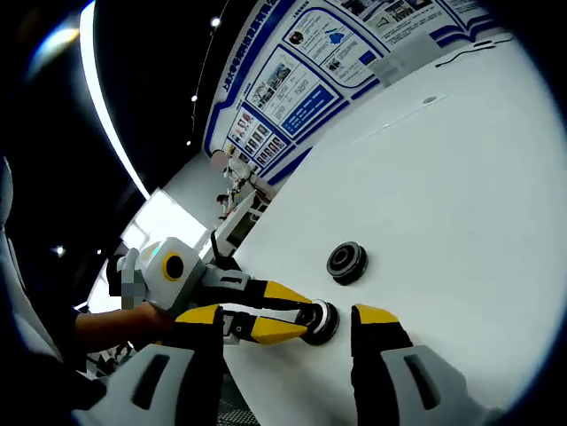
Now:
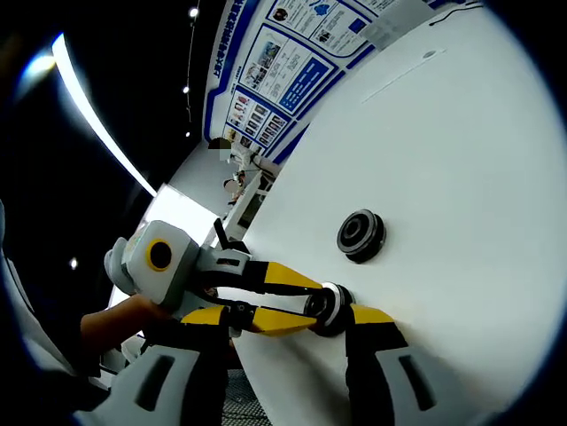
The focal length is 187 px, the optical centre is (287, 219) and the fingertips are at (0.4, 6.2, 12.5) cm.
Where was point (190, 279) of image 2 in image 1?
[195, 291]
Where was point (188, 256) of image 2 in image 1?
[196, 271]
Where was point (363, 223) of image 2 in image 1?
[350, 252]
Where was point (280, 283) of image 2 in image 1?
[277, 297]
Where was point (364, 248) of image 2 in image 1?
[349, 272]
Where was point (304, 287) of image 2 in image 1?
[297, 302]
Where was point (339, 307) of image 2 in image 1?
[325, 319]
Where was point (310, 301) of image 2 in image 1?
[301, 314]
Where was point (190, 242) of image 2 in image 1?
[199, 260]
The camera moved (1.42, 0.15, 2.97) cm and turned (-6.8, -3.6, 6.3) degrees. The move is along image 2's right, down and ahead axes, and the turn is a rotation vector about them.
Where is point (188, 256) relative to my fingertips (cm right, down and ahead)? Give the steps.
In image 1: (196, 271)
Lens distortion: too large to triangulate
Depth ≈ 13.4 cm
Right of the camera ≈ -8.0 cm
Down from the camera ≈ 2.9 cm
From the fingertips = (right, down, depth) - fingertips = (-8.0, 2.9, 13.4) - (0.4, 6.2, 12.5) = (-8.4, -3.3, 0.9) cm
Between the fingers? no
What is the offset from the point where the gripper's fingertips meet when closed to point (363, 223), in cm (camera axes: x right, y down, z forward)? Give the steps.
In image 1: (350, 252)
Lens distortion: small
With the camera's turn undone = (350, 252) rotated by (6.8, 3.6, -6.3) degrees = (365, 222)
Shift in x = 365 - 363 = 2 px, too small to triangulate
Depth ≈ 14.0 cm
Right of the camera ≈ 6.1 cm
Down from the camera ≈ 0.3 cm
From the fingertips = (right, down, depth) - fingertips = (6.1, 0.3, 14.0) - (0.4, 6.2, 12.5) = (5.7, -5.9, 1.5) cm
Between the fingers? no
